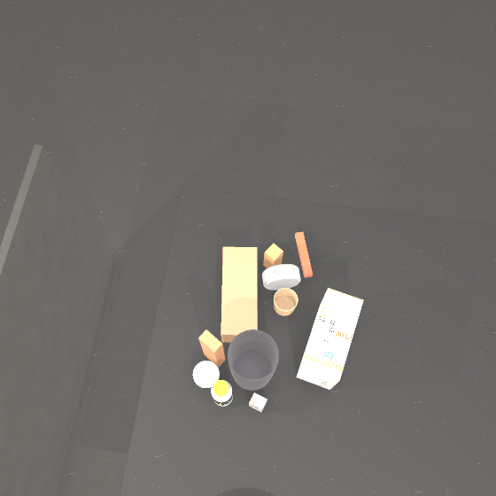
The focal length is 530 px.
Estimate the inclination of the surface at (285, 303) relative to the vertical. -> 89 deg.
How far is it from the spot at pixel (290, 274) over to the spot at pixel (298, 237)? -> 137 millimeters.
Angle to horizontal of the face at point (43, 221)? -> 90 deg.
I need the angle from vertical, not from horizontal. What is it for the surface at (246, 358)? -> 90 deg.
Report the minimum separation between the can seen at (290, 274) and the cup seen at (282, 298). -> 11 millimeters.
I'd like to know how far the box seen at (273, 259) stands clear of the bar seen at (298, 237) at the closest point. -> 47 millimeters.
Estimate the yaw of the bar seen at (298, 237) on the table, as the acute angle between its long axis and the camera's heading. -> 11 deg.
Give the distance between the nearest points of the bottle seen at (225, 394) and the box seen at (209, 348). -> 40 millimeters.
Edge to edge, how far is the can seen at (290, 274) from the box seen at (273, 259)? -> 10 millimeters.
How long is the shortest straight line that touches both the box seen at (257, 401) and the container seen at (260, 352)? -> 9 millimeters.
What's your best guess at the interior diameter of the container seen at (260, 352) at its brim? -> 93 millimeters.
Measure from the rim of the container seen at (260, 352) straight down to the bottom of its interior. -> 156 millimeters.
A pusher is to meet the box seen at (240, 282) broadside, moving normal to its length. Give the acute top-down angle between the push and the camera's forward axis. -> 90 deg.
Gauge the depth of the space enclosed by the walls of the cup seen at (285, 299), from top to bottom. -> 48 millimeters.
